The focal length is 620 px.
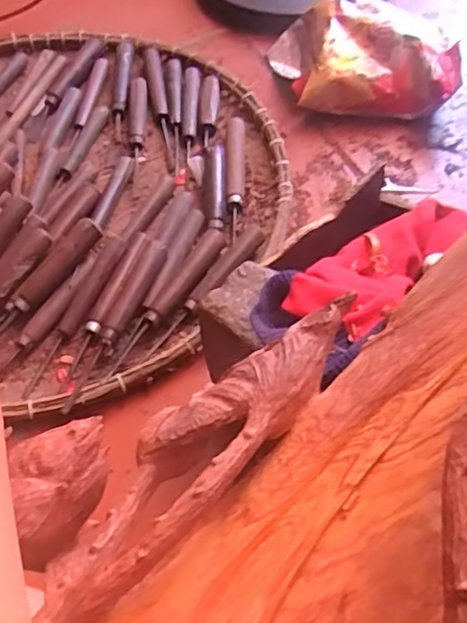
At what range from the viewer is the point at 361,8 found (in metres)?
0.690

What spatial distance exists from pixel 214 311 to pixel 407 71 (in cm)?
41.4

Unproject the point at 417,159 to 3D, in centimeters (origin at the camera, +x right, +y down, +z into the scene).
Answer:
(19.6, -16.1, 66.7)

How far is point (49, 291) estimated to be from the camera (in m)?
0.571

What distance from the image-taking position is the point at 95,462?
0.244 metres

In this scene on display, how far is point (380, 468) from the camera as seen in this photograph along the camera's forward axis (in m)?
0.217

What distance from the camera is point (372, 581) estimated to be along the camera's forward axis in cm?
20.1

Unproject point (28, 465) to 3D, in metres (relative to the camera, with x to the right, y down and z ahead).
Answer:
(-0.078, 0.058, 0.232)

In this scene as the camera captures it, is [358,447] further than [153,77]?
No

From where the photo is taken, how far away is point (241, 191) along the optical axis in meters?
0.636

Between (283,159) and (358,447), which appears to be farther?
(283,159)

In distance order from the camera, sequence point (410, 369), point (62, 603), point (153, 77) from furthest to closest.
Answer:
point (153, 77) → point (410, 369) → point (62, 603)

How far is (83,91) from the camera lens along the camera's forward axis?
736 mm

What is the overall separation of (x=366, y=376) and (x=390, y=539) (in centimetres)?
6.4

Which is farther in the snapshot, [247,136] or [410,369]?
[247,136]

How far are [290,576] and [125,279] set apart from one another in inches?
15.47

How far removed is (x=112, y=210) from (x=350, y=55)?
0.303 metres

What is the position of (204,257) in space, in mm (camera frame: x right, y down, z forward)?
(-27, -51, 578)

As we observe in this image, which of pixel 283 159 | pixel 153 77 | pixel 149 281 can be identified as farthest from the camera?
pixel 153 77

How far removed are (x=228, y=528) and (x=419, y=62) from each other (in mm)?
587

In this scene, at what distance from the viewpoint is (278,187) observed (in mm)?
630

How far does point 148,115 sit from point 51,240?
0.207 metres

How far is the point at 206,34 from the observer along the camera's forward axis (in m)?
0.808
